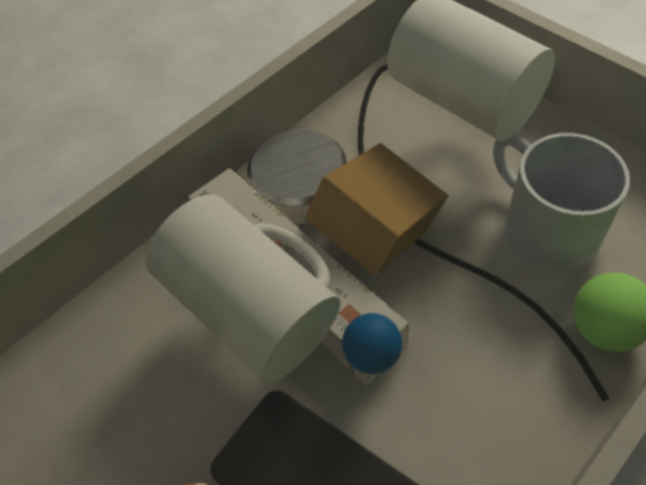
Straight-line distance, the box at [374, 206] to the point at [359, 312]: 77 mm.
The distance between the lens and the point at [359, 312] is 468 mm.
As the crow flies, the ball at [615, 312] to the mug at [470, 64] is 201 mm.
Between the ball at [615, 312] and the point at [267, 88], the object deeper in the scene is the point at [267, 88].
